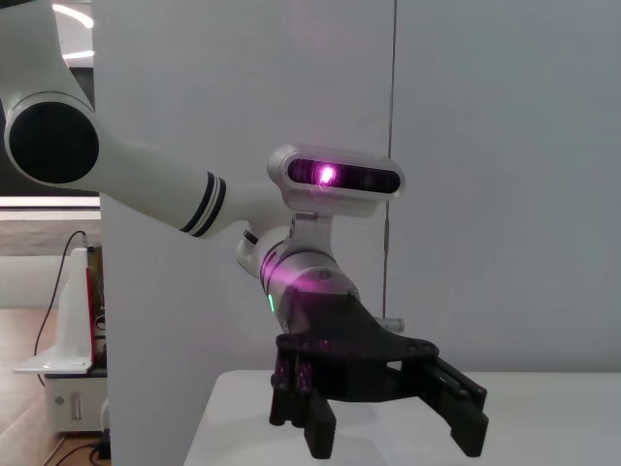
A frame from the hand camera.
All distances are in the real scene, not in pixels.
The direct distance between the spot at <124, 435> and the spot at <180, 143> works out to 42.9 cm.
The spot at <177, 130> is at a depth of 77.7 cm.
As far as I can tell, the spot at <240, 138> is 77.7 cm from the camera.
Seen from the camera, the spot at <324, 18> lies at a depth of 75.2 cm.
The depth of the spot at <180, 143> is 78.0 cm.
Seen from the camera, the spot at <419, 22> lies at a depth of 74.8 cm.
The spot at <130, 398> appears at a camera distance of 84.7 cm.
